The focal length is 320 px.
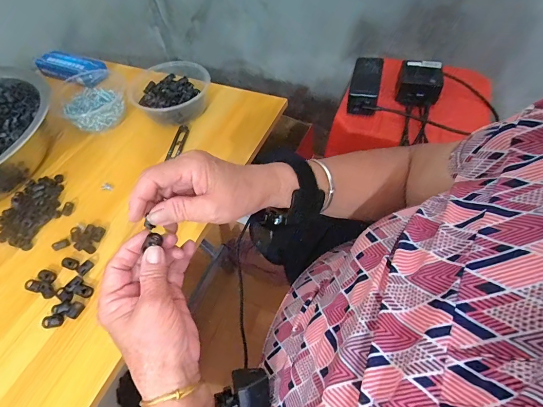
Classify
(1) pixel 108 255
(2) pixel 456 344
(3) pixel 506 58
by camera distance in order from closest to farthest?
(2) pixel 456 344
(1) pixel 108 255
(3) pixel 506 58

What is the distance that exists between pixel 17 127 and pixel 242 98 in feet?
1.299

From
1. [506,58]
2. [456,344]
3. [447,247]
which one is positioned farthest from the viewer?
[506,58]

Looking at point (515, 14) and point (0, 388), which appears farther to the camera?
point (515, 14)

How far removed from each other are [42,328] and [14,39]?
646mm

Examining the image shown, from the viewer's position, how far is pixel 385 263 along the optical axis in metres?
0.220

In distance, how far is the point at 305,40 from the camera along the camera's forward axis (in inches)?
33.59

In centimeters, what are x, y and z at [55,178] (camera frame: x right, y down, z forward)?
(-35.2, -4.1, 51.6)

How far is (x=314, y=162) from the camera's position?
1.044ft

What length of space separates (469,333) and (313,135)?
2.532ft

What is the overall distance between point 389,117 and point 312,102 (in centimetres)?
52.7

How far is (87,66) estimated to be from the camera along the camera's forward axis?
2.193ft

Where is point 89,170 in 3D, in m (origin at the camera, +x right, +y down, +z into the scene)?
(-0.300, -0.054, 0.523)

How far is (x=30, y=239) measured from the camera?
44.9 cm

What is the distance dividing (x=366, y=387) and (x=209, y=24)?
1.044 metres

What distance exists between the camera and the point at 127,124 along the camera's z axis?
1.885 ft

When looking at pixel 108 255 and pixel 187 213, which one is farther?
pixel 108 255

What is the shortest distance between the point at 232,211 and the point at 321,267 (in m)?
0.144

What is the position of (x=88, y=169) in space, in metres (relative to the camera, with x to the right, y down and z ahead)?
(-0.303, -0.057, 0.524)

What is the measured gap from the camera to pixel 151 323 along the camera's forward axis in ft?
0.787

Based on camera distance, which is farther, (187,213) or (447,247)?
(187,213)

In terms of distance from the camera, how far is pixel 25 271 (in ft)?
1.381

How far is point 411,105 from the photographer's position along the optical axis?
0.616 metres
